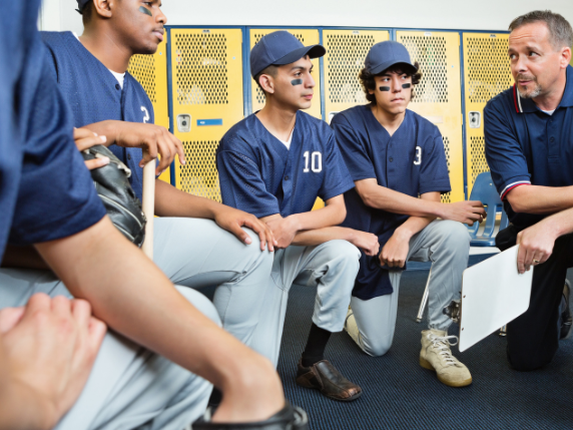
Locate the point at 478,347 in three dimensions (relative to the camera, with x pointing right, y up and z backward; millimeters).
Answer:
(830, -572, -2014)

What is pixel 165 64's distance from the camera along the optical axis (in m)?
4.05

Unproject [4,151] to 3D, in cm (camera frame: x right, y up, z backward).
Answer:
(-15, 3, -26)

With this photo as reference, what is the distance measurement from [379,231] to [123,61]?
1.26 metres

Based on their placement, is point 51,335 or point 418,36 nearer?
point 51,335

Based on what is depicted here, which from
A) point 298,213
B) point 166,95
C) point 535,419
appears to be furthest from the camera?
point 166,95

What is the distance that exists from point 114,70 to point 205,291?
92.0 inches

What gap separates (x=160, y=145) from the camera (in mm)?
1179

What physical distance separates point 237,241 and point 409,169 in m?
1.14

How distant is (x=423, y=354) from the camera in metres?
1.84

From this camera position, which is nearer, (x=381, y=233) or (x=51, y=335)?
(x=51, y=335)

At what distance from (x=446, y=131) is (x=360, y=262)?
2671 millimetres

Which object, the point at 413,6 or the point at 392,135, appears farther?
the point at 413,6

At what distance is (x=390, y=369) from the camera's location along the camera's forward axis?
1842 mm

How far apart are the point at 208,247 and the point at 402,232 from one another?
1.00 meters

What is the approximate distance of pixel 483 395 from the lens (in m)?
1.54

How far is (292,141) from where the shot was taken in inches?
76.9

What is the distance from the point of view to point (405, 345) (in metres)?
2.14

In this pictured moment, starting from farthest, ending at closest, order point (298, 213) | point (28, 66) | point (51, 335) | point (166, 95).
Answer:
point (166, 95)
point (298, 213)
point (51, 335)
point (28, 66)

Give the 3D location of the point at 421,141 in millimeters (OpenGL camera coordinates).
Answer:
(638, 346, -2212)

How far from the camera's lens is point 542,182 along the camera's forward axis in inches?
69.0

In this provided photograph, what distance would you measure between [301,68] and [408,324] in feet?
4.63

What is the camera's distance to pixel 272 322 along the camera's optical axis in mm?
1672
